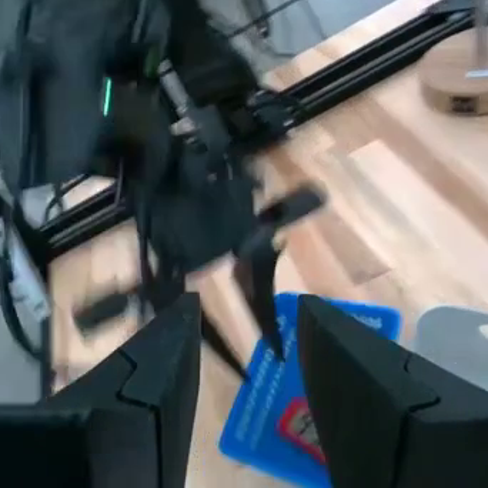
Input: distance gripper fingertips→the blue tray at (x=254, y=444), in cm? Digits only.
Output: 33.5
